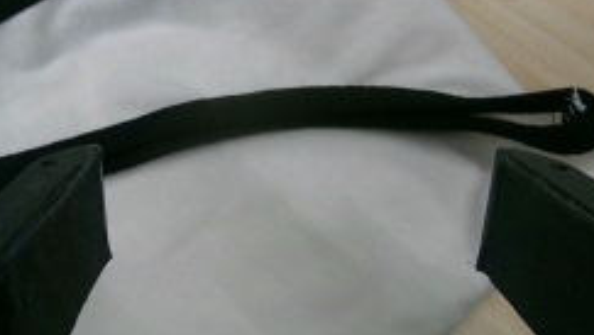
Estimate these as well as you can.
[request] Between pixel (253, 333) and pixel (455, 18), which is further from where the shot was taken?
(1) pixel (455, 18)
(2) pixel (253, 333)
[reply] 1
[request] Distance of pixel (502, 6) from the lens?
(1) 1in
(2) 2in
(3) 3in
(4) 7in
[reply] 4
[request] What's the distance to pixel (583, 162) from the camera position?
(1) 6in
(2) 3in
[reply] 1
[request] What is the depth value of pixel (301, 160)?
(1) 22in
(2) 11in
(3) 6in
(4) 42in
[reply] 3
